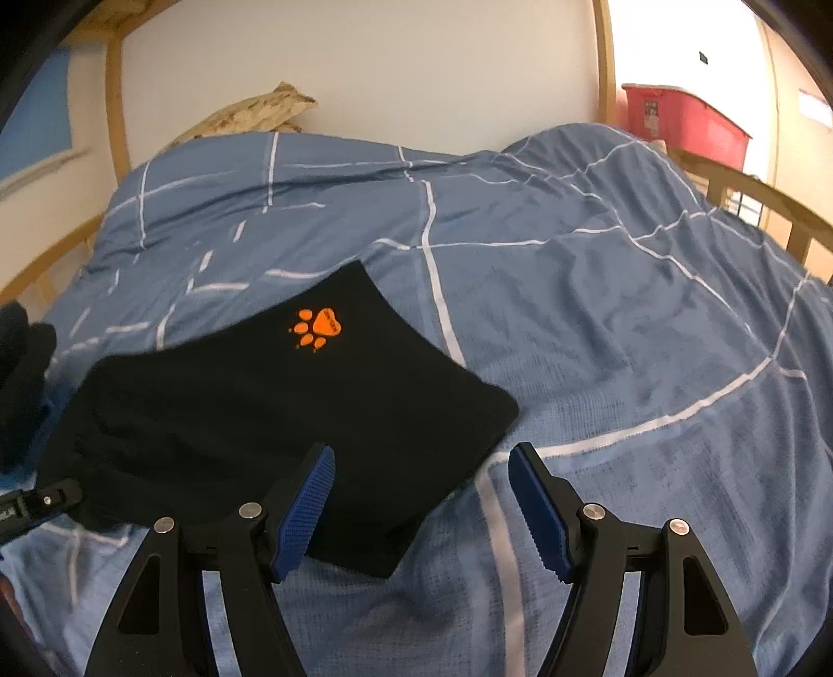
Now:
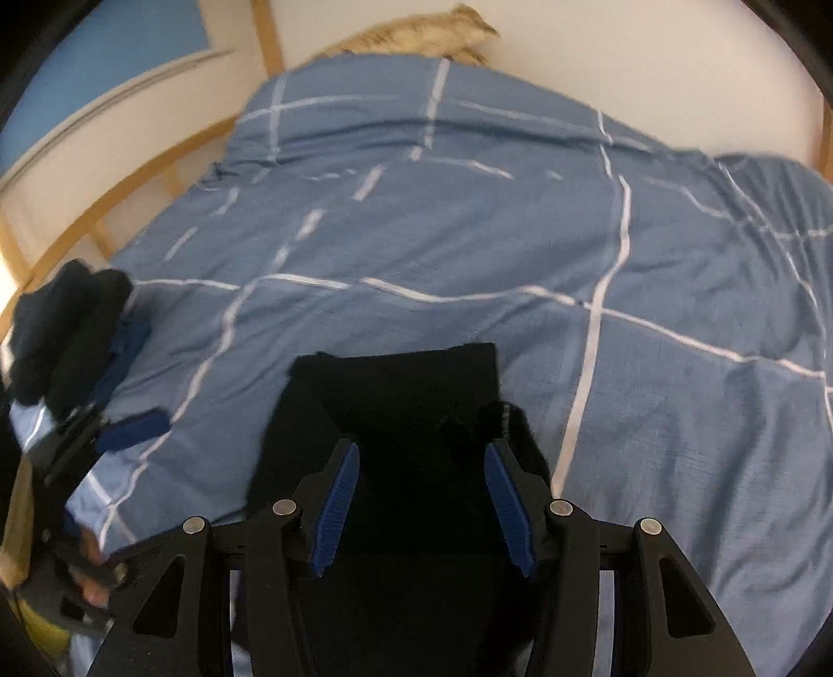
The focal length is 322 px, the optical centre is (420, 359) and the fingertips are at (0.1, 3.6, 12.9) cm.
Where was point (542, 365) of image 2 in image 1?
[402, 275]
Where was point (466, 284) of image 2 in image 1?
[334, 259]
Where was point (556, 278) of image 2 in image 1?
[393, 235]
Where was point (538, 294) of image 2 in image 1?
[384, 242]
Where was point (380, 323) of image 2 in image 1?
[284, 294]
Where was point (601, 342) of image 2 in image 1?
[436, 259]
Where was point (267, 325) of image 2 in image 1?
[193, 330]
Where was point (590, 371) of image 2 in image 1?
[434, 271]
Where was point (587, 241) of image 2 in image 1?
[407, 213]
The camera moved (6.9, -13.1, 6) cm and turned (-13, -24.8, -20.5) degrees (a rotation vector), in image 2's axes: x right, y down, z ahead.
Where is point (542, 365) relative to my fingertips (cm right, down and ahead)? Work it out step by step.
Same point in image 1: (402, 275)
Lens distortion: small
With the camera's turn undone = (402, 275) rotated by (13, 24.8, 20.5) degrees = (604, 205)
Parallax in y = 205 - 365 = -160 px
Pixels from centre = 205 - 359 = -154 px
Depth = (focal length * move down - pixels from centre * move ahead) / parallax = (322 * (-13.1) - (-154) * 6) / (-160) = (-4218.2 - (-924)) / (-160) = -3294.2 / (-160) = 20.6 cm
Right of the camera ~ 8.2 cm
Down from the camera ~ 0.4 cm
From the fingertips = (right, down, depth) - fingertips = (8.2, 0.4, 20.6) - (0.1, 3.6, 12.9) = (8.1, -3.2, 7.7) cm
If I closed now, would that point be between the fingertips? no
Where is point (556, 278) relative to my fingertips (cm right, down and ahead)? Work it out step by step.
Same point in image 1: (393, 235)
Lens distortion: small
With the camera's turn undone = (393, 235) rotated by (13, 24.8, 20.5) degrees = (615, 150)
Parallax in y = 150 - 278 = -128 px
Pixels from centre = 150 - 359 = -209 px
Depth = (focal length * move down - pixels from centre * move ahead) / parallax = (322 * (-13.1) - (-209) * 6) / (-128) = (-4218.2 - (-1254)) / (-128) = -2964.2 / (-128) = 23.2 cm
Right of the camera ~ 10.7 cm
Down from the camera ~ -6.4 cm
From the fingertips = (right, down, depth) - fingertips = (10.7, -6.4, 23.2) - (0.1, 3.6, 12.9) = (10.6, -10.0, 10.3) cm
If I closed now, would that point be between the fingertips? no
